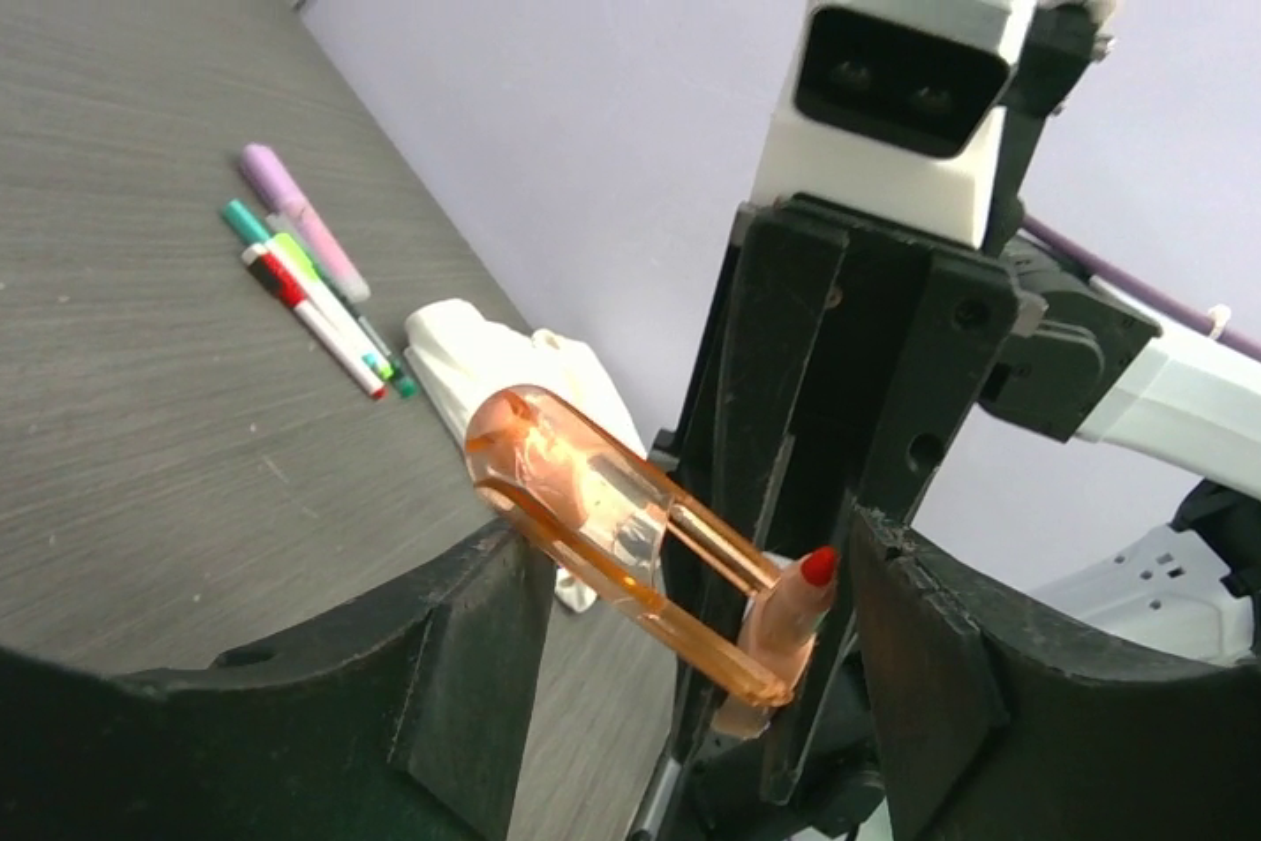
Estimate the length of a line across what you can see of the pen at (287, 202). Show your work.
Real size ≈ 12.1 cm
Edges: (245, 146), (362, 301)
Size in the image = √((362 − 245)² + (301 − 146)²) = 194 px
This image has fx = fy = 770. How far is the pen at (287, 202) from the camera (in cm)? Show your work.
Distance = focal length × real size ÷ size in the image = 770 × 12.1 ÷ 194 = 48.0 cm
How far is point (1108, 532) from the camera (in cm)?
70.1
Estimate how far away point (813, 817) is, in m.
0.427
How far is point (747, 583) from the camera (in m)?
0.151
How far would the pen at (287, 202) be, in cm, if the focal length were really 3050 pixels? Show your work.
Distance = focal length × real size ÷ size in the image = 3050 × 12.1 ÷ 194 = 190.2 cm
